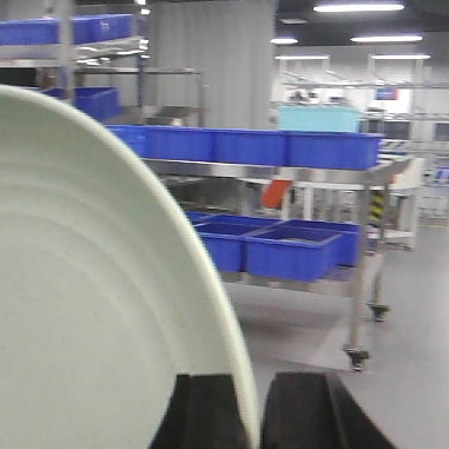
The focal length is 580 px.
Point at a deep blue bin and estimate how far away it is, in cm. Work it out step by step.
Pixel: (352, 151)
Endpoints: (287, 149), (377, 152)
Size in pixels = sqrt((377 - 287)^2 + (152 - 149)^2) = 90 px
True size ≈ 37.5 cm
Distance = focal length * true size / size in pixels = 580 * 37.5 / 90 = 241.7 cm
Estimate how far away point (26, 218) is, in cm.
17.9
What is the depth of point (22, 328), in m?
0.177
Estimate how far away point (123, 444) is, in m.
0.158
